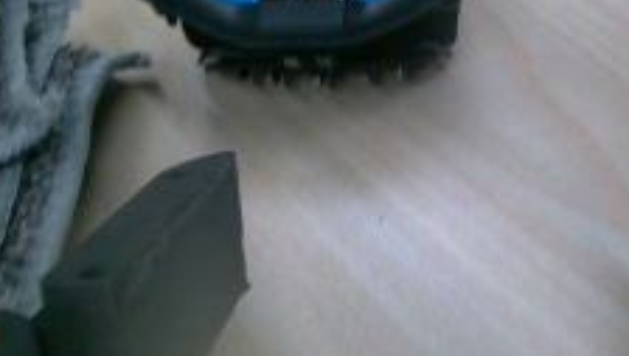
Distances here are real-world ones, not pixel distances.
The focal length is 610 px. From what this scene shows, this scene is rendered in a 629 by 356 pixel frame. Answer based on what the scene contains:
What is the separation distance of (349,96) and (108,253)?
0.293 feet

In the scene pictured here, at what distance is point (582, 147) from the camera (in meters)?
0.131

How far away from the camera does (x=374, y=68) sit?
0.468ft

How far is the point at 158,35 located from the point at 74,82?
0.136 ft

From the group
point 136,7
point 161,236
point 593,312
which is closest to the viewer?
point 161,236

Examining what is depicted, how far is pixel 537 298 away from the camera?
11.7 cm

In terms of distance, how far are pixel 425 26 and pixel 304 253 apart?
0.056 metres

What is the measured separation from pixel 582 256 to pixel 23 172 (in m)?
0.110

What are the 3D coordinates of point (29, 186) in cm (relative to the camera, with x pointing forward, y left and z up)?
(12.4, 5.2, -0.1)

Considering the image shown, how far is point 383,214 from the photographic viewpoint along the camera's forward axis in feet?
0.432

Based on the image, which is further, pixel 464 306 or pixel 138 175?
pixel 138 175

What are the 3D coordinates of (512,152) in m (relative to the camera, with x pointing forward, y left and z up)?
(0.133, -0.045, 0.006)

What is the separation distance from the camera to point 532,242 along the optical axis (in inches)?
4.82

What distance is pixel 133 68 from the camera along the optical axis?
14.8 centimetres

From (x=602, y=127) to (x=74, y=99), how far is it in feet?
0.368

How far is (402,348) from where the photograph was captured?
0.118m

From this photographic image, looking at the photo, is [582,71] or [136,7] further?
[136,7]

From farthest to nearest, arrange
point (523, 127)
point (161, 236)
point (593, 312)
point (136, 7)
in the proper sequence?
point (136, 7)
point (523, 127)
point (593, 312)
point (161, 236)

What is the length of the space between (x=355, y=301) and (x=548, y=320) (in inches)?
1.51

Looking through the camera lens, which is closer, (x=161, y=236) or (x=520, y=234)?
(x=161, y=236)

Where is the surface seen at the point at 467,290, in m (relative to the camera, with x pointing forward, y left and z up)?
(0.121, -0.031, -0.023)

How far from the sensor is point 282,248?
0.433 feet

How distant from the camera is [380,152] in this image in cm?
13.9
